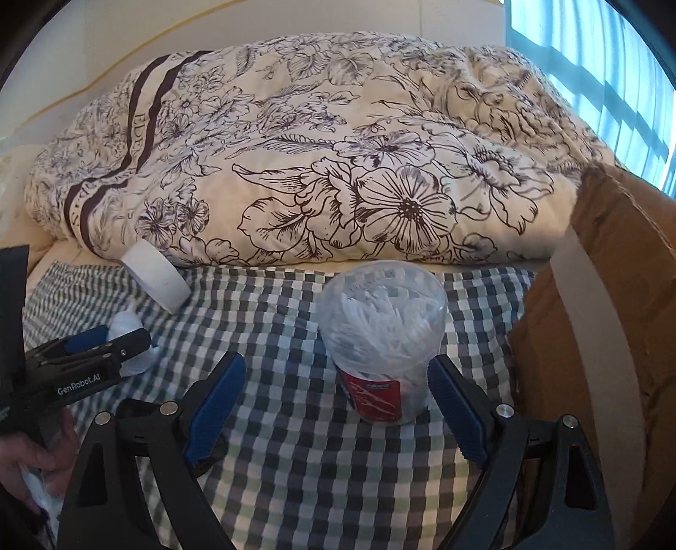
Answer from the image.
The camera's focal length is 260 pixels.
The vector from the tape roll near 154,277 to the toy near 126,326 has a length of 0.051 metres.
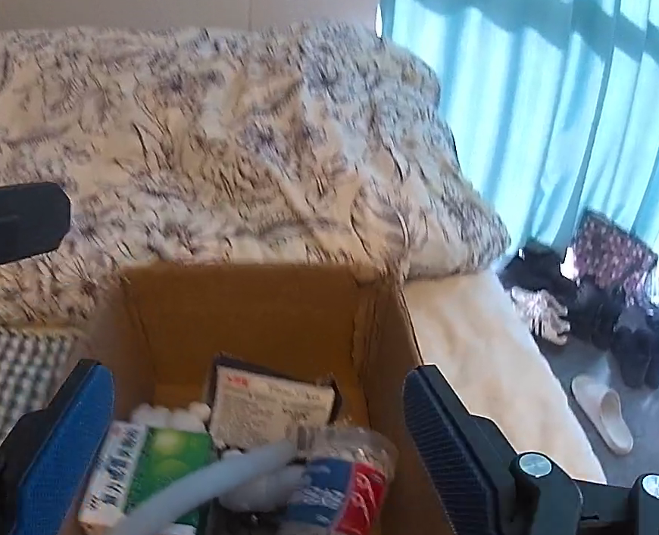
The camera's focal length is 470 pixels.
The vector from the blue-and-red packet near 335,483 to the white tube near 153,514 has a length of 0.115 metres.
